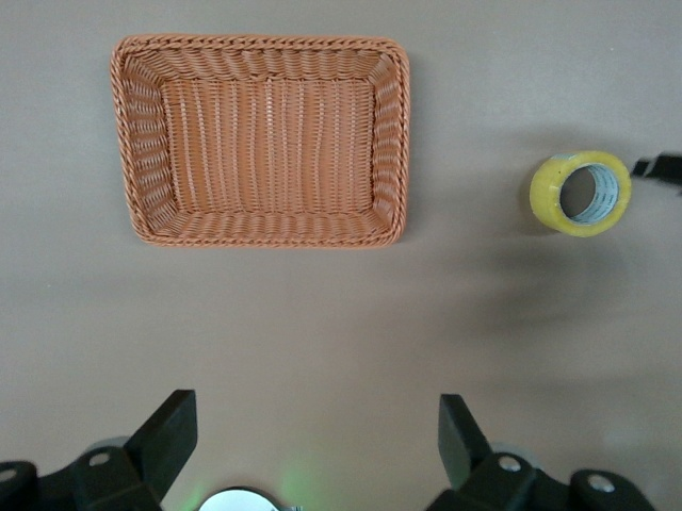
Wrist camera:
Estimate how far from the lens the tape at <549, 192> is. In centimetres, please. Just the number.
52.8
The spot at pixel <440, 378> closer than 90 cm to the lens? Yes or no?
Yes
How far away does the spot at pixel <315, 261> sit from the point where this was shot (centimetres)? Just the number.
59.5
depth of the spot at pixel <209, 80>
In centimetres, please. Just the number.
52.5
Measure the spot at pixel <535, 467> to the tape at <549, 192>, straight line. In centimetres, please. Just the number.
49.6
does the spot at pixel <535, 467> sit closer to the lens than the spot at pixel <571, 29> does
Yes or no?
Yes
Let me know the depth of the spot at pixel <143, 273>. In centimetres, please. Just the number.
59.7
